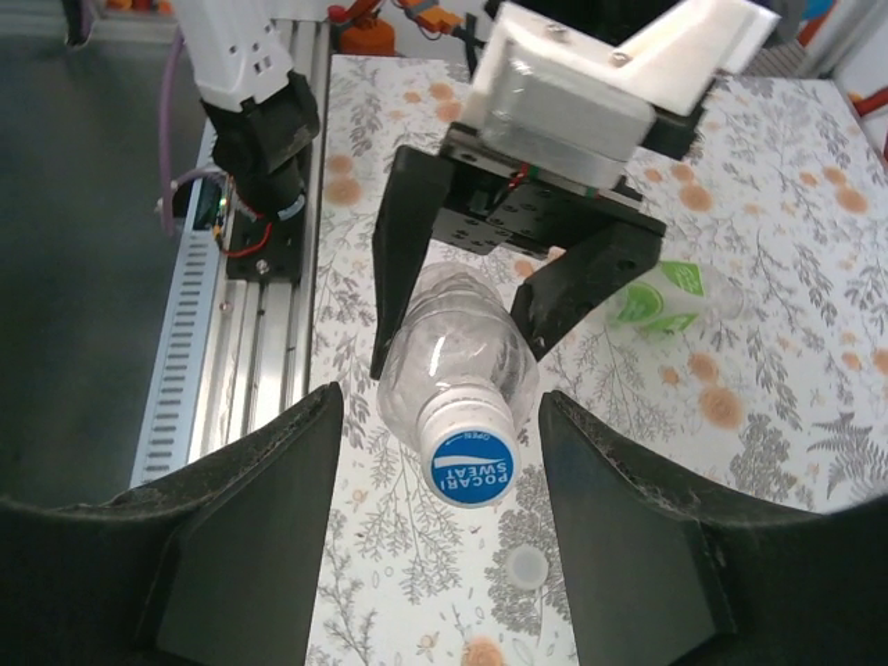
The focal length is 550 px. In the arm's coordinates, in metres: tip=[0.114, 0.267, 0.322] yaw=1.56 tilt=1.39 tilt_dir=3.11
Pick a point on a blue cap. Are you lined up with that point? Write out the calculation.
Blue cap: at (472, 462)
Where the gripper would land if lowered straight down: (434, 420)
Gap right in the picture ≈ 0.011 m
Gap up in the picture ≈ -0.012 m
Picture right, in the arm's axes = (cos(yaw), sin(yaw)) = (cos(1.56), sin(1.56)) = (0.011, 1.000)
Picture up, in the arm's axes = (-sin(yaw), cos(yaw)) = (-1.000, 0.011)
Move = gap right × picture right + gap up × picture up = 0.011 × (0.011, 1.000) + (-0.012) × (-1.000, 0.011) = (0.012, 0.011) m
Target = tip + move = (0.114, 0.267) + (0.012, 0.011) = (0.126, 0.278) m
Distance to move = √(0.012² + 0.011²) = 0.016 m
Lined up (within 0.02 m)? 0.016 < 0.02, so yes
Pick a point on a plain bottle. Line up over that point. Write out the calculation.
Plain bottle: at (453, 348)
Where the gripper would land if lowered straight down: (434, 420)
Gap right in the picture ≈ 0.009 m
Gap up in the picture ≈ 0.035 m
Picture right, in the arm's axes = (cos(yaw), sin(yaw)) = (cos(1.56), sin(1.56)) = (0.011, 1.000)
Picture up, in the arm's axes = (-sin(yaw), cos(yaw)) = (-1.000, 0.011)
Move = gap right × picture right + gap up × picture up = 0.009 × (0.011, 1.000) + 0.035 × (-1.000, 0.011) = (-0.035, 0.009) m
Target = tip + move = (0.114, 0.267) + (-0.035, 0.009) = (0.079, 0.276) m
Distance to move = √((-0.035)² + 0.009²) = 0.036 m
Already lined up (within 0.02 m)? 0.036 ≥ 0.02, so no
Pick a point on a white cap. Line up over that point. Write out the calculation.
White cap: at (525, 564)
Where the gripper would land if lowered straight down: (434, 420)
Gap right in the picture ≈ 0.101 m
Gap up in the picture ≈ -0.004 m
Picture right, in the arm's axes = (cos(yaw), sin(yaw)) = (cos(1.56), sin(1.56)) = (0.011, 1.000)
Picture up, in the arm's axes = (-sin(yaw), cos(yaw)) = (-1.000, 0.011)
Move = gap right × picture right + gap up × picture up = 0.101 × (0.011, 1.000) + (-0.004) × (-1.000, 0.011) = (0.005, 0.101) m
Target = tip + move = (0.114, 0.267) + (0.005, 0.101) = (0.119, 0.368) m
Distance to move = √(0.005² + 0.101²) = 0.101 m
Already lined up (within 0.02 m)? 0.101 ≥ 0.02, so no
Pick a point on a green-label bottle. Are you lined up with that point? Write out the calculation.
Green-label bottle: at (665, 294)
Where the gripper would land if lowered straight down: (434, 420)
Gap right in the picture ≈ 0.230 m
Gap up in the picture ≈ 0.216 m
Picture right, in the arm's axes = (cos(yaw), sin(yaw)) = (cos(1.56), sin(1.56)) = (0.011, 1.000)
Picture up, in the arm's axes = (-sin(yaw), cos(yaw)) = (-1.000, 0.011)
Move = gap right × picture right + gap up × picture up = 0.230 × (0.011, 1.000) + 0.216 × (-1.000, 0.011) = (-0.213, 0.232) m
Target = tip + move = (0.114, 0.267) + (-0.213, 0.232) = (-0.099, 0.499) m
Distance to move = √((-0.213)² + 0.232²) = 0.315 m
Lined up (within 0.02 m)? 0.315 ≥ 0.02, so no
